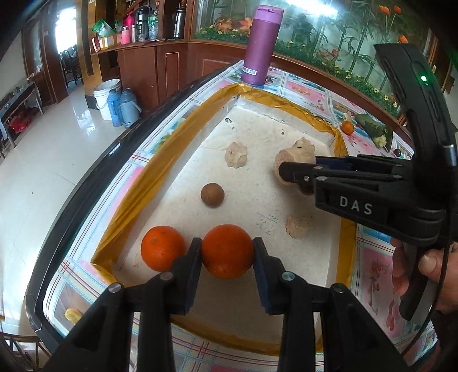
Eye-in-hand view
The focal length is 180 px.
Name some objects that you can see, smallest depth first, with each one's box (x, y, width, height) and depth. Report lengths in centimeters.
1. brown round ball: [200, 183, 25, 25]; 15.1 cm
2. white bucket: [94, 79, 28, 41]; 107.0 cm
3. blue plastic jug: [107, 89, 16, 37]; 108.9 cm
4. blue plastic jug: [118, 88, 24, 39]; 115.3 cm

